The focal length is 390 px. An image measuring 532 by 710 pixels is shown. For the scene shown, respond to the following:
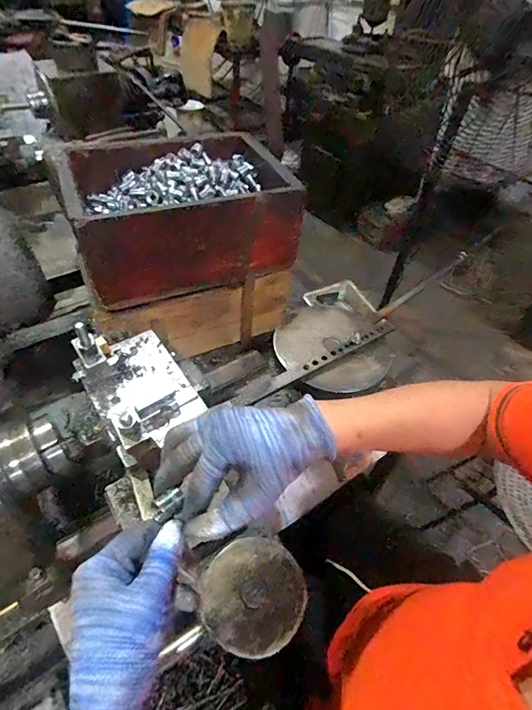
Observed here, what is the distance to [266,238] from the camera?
0.65 meters

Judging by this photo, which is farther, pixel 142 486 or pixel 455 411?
pixel 142 486

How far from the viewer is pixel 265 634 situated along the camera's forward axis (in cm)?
36.3

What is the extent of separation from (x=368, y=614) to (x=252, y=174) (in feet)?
2.29

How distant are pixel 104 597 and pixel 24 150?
1.19 m

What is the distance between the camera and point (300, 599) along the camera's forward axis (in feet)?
1.26

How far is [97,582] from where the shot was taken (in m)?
0.25

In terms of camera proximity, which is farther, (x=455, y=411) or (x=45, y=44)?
(x=45, y=44)

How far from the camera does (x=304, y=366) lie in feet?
1.95

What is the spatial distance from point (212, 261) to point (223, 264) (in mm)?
20

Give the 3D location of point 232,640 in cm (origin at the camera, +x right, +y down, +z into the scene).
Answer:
(-3.0, 26.0, 35.8)

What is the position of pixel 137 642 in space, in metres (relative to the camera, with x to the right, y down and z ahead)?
(-0.076, 0.170, 0.233)

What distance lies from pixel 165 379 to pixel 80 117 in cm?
100.0

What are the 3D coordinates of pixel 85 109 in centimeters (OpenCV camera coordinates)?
(-50.4, -68.2, 109.5)

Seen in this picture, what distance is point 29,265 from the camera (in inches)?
23.58

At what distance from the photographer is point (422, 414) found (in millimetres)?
354

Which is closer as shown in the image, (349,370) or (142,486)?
(142,486)

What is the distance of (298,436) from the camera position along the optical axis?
0.31 m

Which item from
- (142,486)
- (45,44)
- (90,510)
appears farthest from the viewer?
(45,44)

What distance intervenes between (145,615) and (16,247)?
54.8 centimetres

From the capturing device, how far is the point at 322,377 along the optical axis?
591 millimetres

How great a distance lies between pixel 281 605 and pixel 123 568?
0.18 m

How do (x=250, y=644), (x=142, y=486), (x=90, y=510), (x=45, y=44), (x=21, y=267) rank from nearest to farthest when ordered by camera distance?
(x=250, y=644)
(x=142, y=486)
(x=90, y=510)
(x=21, y=267)
(x=45, y=44)
